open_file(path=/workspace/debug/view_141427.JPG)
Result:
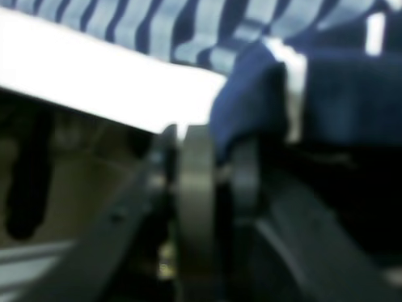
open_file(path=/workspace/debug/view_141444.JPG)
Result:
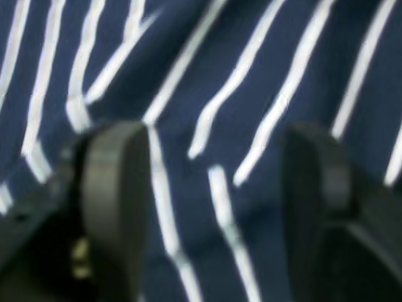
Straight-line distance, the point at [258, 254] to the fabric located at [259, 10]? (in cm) 11.5 cm
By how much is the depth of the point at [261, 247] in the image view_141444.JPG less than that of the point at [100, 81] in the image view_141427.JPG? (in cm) 9.2 cm
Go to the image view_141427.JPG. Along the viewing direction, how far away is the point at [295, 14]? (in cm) 23.1 cm
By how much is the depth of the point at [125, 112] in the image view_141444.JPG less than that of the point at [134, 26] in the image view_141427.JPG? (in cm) 4.9 cm
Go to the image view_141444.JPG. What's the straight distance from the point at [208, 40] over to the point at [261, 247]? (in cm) 10.4 cm
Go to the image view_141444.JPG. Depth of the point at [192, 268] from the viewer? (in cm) 21.0 cm
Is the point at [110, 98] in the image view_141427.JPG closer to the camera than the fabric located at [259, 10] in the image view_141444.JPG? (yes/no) no
